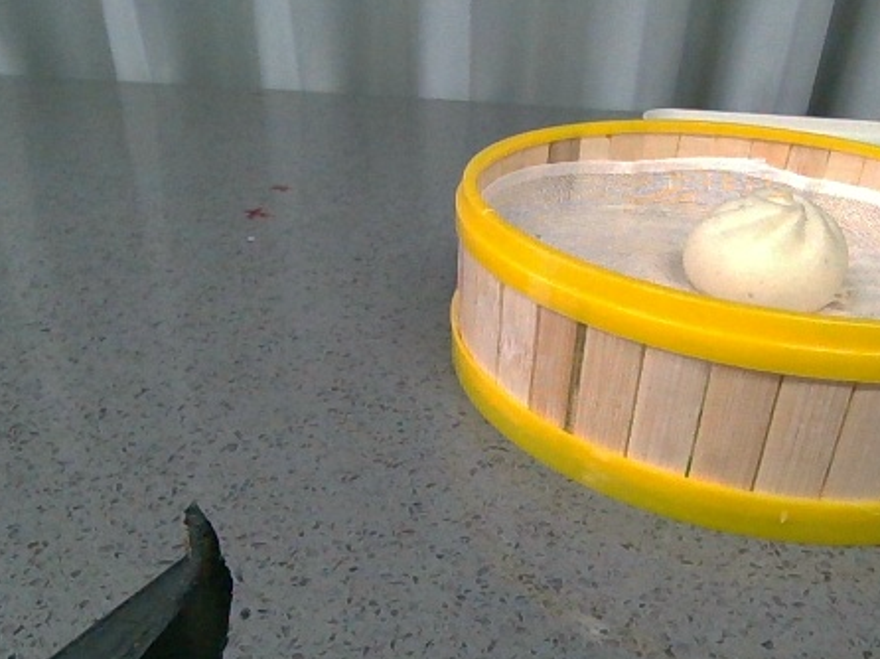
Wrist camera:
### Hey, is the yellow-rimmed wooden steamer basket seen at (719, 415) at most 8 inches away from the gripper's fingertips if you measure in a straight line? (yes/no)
yes

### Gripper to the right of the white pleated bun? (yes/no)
no

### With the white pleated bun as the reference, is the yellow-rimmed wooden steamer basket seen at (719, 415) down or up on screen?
down

